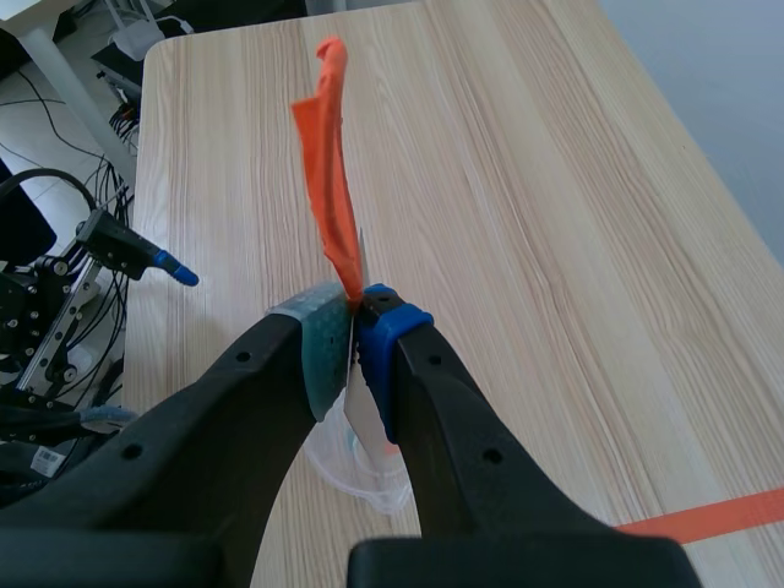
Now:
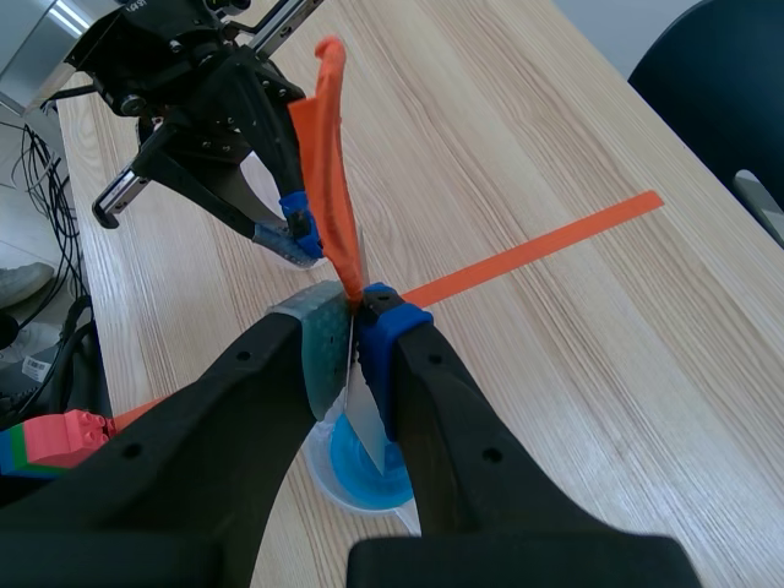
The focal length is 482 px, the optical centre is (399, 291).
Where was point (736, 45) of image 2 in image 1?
out of view
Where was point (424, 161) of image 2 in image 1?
[542, 364]
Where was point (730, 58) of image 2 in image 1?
out of view
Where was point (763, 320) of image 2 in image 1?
out of view
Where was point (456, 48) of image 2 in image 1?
[597, 216]
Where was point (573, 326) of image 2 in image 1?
out of view
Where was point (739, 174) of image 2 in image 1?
out of view
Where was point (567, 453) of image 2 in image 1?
out of view
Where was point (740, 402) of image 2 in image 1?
out of view
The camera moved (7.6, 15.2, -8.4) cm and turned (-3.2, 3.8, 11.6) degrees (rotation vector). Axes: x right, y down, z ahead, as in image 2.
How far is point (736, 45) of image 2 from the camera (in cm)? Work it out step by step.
Same point in image 1: out of view, so can't triangulate
Depth ≈ 49.3 cm
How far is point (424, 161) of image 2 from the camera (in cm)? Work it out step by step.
Same point in image 1: (542, 364)
Lens distortion: small
Corrected for the turn = (542, 364) rotated by (3.2, -3.8, -11.6) degrees = (516, 309)
Shift in y = 309 - 161 = 148 px
Pixels from centre = 309 - 291 = 18 px
Depth = (focal length · move down - pixels from centre · move ahead) / shift = (482 · 15.2 - 18 · (-8.4)) / 148 = (7326.4 - (-151.2)) / 148 = 7477.6 / 148 = 50.5 cm
